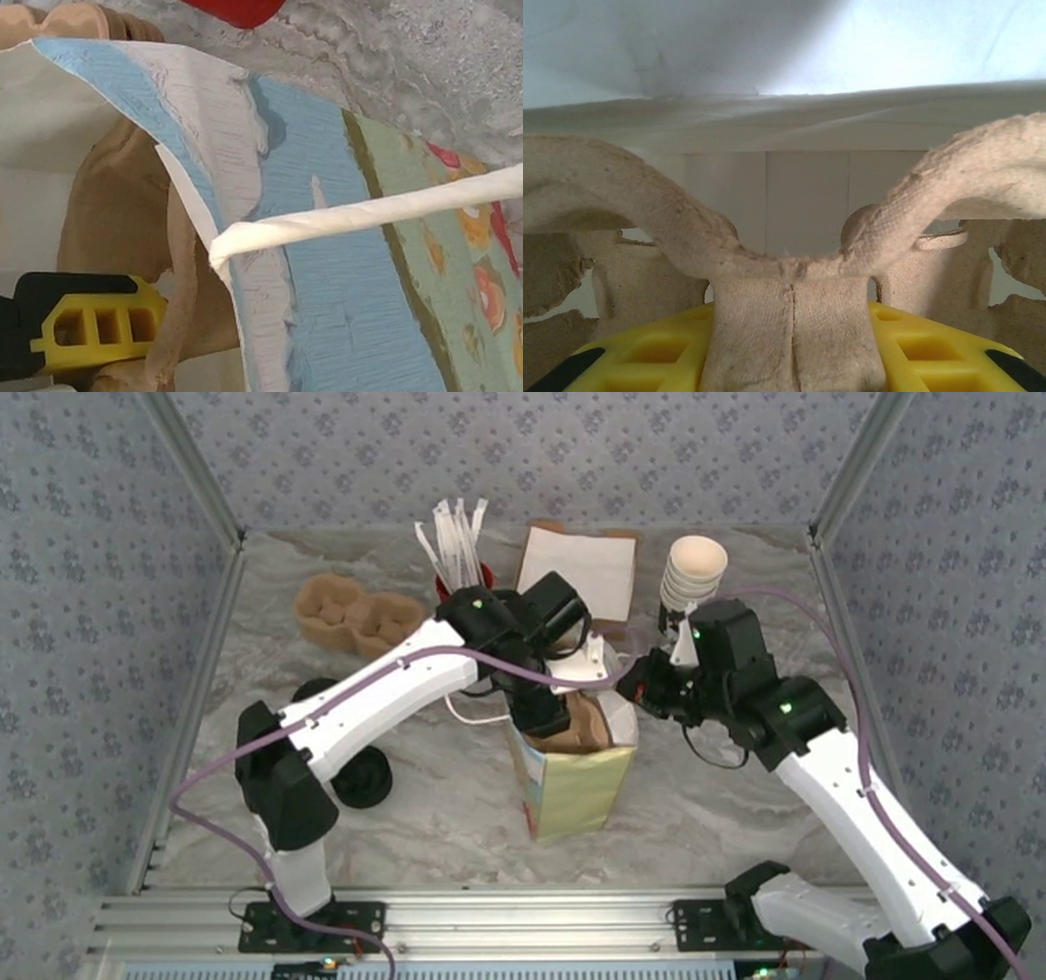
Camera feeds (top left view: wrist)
depth reading for point (482, 80) (meters): 0.322
point (413, 338) / point (271, 44) distance (meters): 0.336
range point (441, 99) to point (194, 78) (meters): 0.256
point-to-point distance point (482, 80)–point (139, 71) (meters): 0.266
depth to point (252, 181) (meters): 0.113
